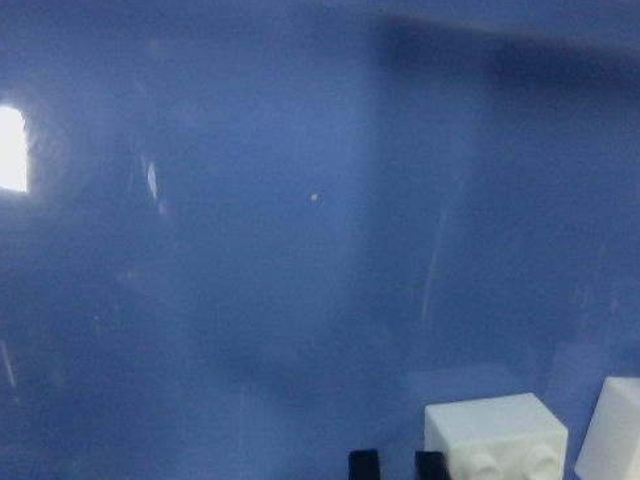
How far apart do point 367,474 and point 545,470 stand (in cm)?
4.7

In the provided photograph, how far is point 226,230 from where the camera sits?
0.142m

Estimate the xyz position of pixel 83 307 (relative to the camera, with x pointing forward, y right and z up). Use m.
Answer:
(0.142, -0.054, -0.016)

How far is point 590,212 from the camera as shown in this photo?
0.512 ft

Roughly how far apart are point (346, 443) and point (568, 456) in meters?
0.069

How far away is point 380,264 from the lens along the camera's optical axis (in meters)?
0.151

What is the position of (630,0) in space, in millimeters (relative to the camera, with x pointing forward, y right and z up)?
(136, 69, 53)

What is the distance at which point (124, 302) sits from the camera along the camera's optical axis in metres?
0.143

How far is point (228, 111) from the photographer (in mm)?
136

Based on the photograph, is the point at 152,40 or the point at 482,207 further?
the point at 482,207

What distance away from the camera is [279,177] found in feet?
0.463

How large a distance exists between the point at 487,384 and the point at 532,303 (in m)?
0.025

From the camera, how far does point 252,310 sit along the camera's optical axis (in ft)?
0.487

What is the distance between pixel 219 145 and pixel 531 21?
0.247 feet

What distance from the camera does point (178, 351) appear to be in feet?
0.486

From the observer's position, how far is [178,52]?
0.430ft

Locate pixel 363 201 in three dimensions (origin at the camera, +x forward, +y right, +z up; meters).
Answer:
(0.146, 0.010, 0.009)

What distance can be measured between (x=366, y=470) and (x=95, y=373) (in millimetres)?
68

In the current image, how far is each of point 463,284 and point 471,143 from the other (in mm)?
36
